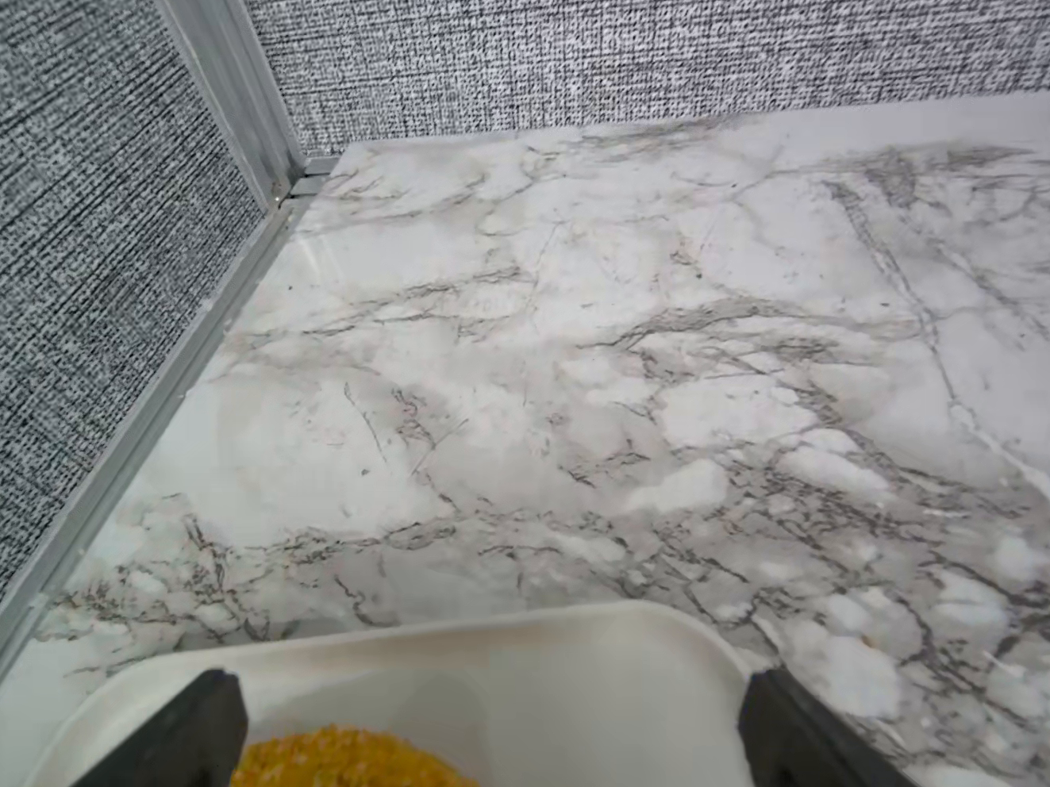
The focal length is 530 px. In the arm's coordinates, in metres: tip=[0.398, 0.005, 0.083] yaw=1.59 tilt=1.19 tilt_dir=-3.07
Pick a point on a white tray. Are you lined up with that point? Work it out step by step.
White tray: pixel (578, 706)
Spot straight below the gripper: (516, 765)
Error right in the image ≈ 0.019 m
Error up in the image ≈ 0.014 m
Image right, in the arm's axes = (cos(yaw), sin(yaw)) = (cos(1.59), sin(1.59)) = (-0.019, 1.000)
Image up, in the arm's axes = (-sin(yaw), cos(yaw)) = (-1.000, -0.019)
Move = error right * image right + error up * image up = 0.019 * (-0.019, 1.000) + 0.014 * (-1.000, -0.019) = (-0.014, 0.019) m
Target = tip + move = (0.398, 0.005) + (-0.014, 0.019) = (0.384, 0.024) m
Length of the move = sqrt((-0.014)^2 + 0.019^2) = 0.024 m
Lined up (within 0.02 m)? 0.024 >= 0.02, so no
